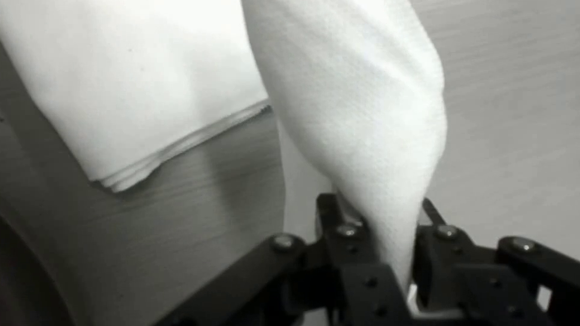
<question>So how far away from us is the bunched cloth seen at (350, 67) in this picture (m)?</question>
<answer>~0.131 meters</answer>
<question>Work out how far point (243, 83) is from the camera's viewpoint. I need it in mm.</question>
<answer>~241 millimeters</answer>
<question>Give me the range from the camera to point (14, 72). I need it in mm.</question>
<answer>~223 millimeters</answer>
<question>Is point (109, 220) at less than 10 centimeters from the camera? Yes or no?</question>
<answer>no</answer>
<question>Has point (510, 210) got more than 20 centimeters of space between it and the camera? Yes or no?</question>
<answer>yes</answer>
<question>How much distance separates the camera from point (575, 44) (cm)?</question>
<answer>~34.5 centimeters</answer>
